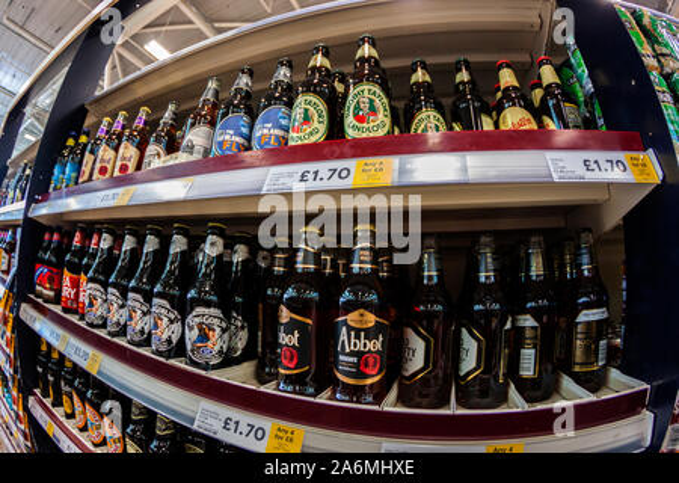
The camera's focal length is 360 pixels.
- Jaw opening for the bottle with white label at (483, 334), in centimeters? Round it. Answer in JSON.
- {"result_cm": 8}
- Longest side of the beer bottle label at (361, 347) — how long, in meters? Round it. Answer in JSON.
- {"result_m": 0.10}
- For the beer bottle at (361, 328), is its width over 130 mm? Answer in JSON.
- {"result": false}
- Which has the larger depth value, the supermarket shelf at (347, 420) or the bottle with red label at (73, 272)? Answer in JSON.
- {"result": "bottle with red label"}
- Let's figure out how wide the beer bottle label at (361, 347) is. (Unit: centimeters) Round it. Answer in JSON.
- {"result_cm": 7}
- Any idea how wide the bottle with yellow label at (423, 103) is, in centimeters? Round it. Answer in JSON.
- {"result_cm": 7}
